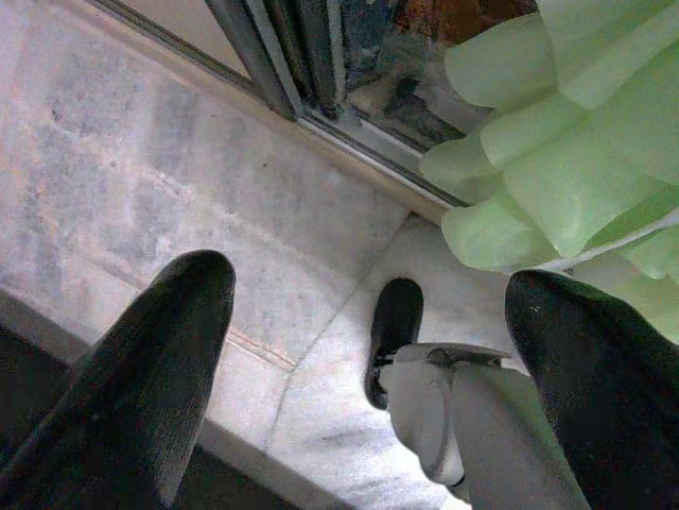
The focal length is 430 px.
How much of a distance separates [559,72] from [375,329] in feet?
1.581

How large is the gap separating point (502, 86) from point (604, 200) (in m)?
0.085

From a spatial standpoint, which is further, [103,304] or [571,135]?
[103,304]

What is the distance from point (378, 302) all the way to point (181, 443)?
579 mm

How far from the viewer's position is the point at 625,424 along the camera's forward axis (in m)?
0.064

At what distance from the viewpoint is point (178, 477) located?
7.6 cm

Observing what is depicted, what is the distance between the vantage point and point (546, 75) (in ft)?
0.702

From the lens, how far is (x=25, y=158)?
2.169 feet

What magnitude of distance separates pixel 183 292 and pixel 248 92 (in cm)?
58.5

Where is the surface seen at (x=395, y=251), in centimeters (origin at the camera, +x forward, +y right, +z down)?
(64.8, 7.8, -0.4)

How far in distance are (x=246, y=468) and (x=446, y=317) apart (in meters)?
0.397

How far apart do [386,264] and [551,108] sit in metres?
0.441

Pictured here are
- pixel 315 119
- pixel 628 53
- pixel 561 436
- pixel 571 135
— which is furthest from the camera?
pixel 315 119

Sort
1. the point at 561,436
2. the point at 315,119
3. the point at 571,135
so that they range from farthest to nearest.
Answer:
the point at 315,119
the point at 571,135
the point at 561,436

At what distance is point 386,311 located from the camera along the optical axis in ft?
2.048

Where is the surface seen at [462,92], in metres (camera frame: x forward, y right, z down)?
(0.297, 0.082, -0.111)

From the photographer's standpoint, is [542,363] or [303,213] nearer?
[542,363]

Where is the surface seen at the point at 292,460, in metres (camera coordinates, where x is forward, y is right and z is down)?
(0.680, -0.080, 0.325)

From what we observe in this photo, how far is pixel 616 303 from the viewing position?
0.075m

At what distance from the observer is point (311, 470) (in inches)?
26.69

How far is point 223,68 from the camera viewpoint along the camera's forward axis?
1.963ft

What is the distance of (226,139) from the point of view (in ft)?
2.080

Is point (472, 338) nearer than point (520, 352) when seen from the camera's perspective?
No
